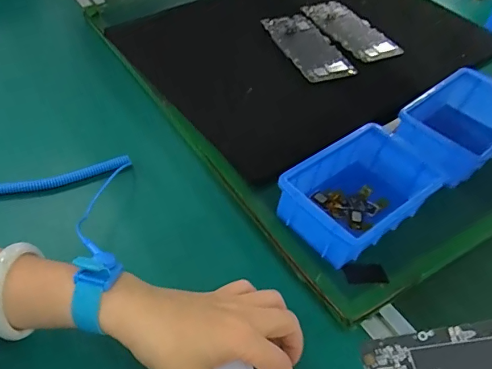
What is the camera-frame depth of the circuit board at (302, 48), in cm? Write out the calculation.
Edge pixels: (260, 20), (356, 73)
Real span across the line of sight ≈ 15.4 cm
Span in the image = √((356 − 260)² + (73 − 20)²) = 110 px
Focal length ≈ 440 px
Depth = focal length × real span ÷ span in the image = 440 × 15.4 ÷ 110 = 61.6 cm
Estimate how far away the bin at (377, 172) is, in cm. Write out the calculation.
Edge pixels: (299, 236), (411, 149)
Real span across the line of sight ≈ 14.2 cm
Span in the image = √((411 − 299)² + (236 − 149)²) = 142 px
Depth = focal length × real span ÷ span in the image = 440 × 14.2 ÷ 142 = 44.0 cm
